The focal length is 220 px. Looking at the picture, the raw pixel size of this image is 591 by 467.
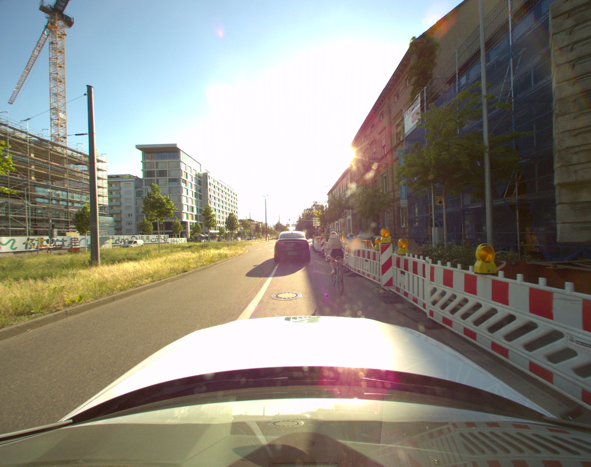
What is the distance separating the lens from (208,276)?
829 centimetres

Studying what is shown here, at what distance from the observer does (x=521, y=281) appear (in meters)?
2.29

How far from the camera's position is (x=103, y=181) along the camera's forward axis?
171 feet

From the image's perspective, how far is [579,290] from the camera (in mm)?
3362

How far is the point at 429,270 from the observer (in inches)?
147

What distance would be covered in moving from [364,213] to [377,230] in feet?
35.4

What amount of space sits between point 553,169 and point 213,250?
17367 mm

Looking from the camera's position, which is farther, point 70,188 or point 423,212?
point 70,188

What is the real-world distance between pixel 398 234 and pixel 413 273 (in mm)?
17610

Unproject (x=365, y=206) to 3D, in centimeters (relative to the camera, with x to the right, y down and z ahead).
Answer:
(488, -193, 1645)

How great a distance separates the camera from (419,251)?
8.43m

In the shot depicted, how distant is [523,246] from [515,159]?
2.85 metres

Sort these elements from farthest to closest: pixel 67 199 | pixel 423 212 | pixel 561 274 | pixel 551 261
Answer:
1. pixel 67 199
2. pixel 423 212
3. pixel 551 261
4. pixel 561 274

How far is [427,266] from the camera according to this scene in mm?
3779

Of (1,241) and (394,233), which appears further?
(1,241)

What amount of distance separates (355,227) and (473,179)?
1087 inches

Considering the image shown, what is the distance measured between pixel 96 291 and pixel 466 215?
14.1 metres

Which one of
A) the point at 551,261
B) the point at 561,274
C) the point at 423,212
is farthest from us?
the point at 423,212

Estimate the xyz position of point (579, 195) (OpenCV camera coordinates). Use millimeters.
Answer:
(4635, -608, 3666)

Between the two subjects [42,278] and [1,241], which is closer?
[42,278]

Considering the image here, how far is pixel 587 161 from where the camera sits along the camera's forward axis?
11.3 ft

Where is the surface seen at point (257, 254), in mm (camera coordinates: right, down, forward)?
(-3239, 1715, 17135)

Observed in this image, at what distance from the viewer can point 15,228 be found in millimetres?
34843
